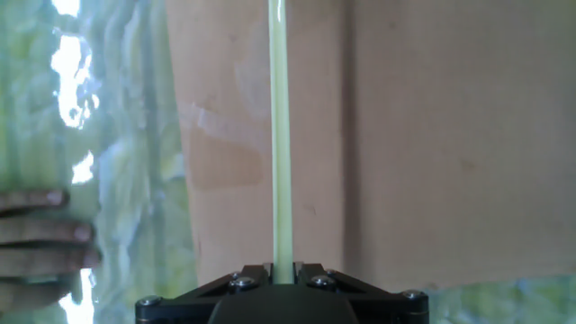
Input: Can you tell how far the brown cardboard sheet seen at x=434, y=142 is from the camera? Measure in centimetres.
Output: 34.4
